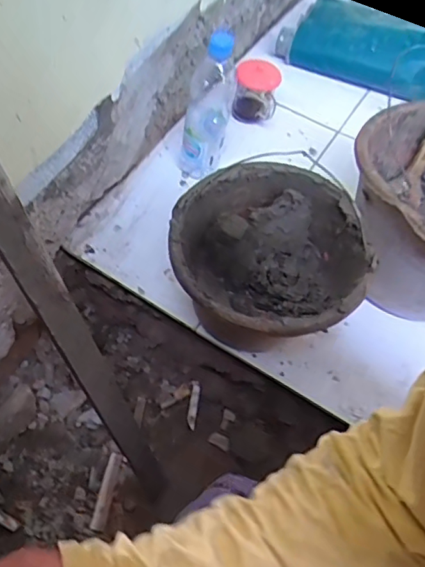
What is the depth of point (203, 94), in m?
0.761
